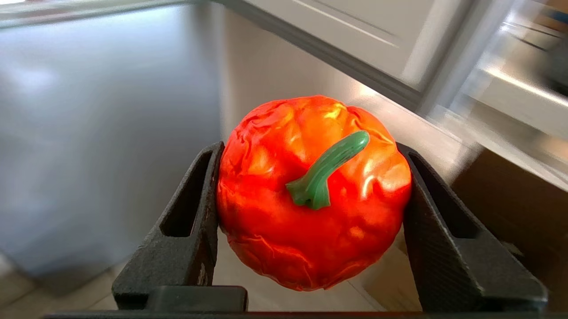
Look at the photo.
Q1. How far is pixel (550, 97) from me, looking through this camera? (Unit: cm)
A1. 39.9 centimetres

